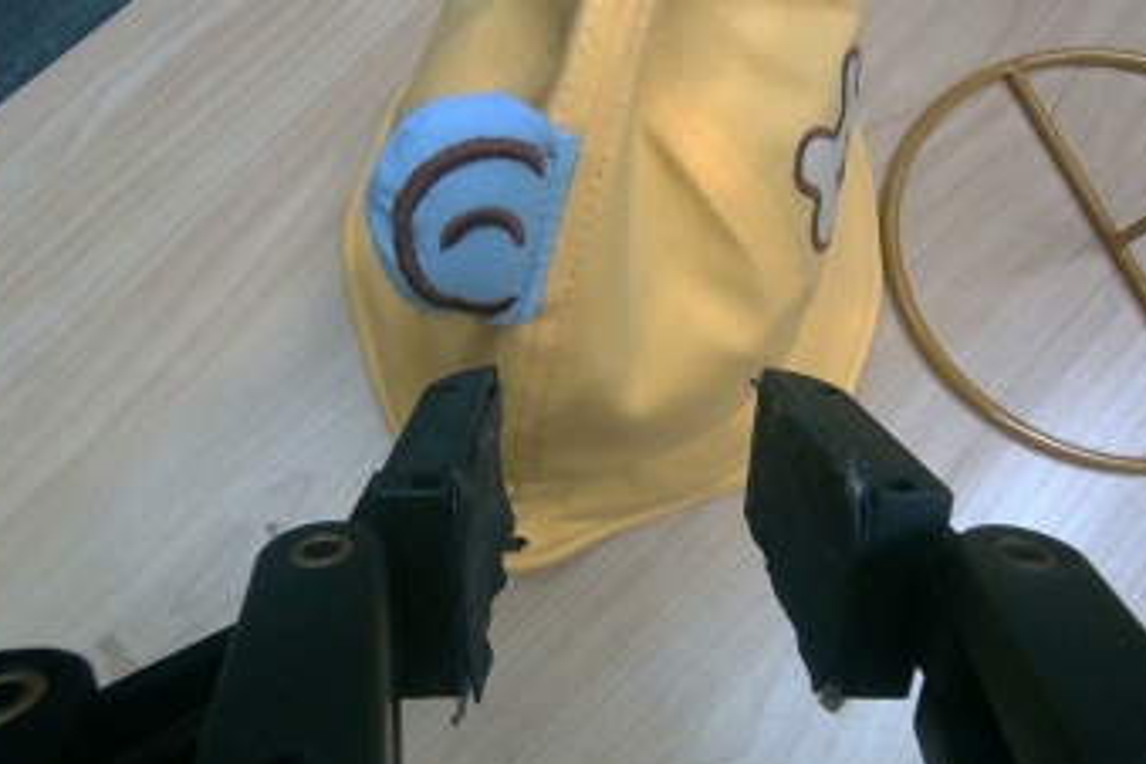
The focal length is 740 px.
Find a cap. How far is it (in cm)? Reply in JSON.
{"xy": [613, 241], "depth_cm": 15.5}
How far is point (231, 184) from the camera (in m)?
0.272
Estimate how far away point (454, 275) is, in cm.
13.9
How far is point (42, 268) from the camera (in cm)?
26.6
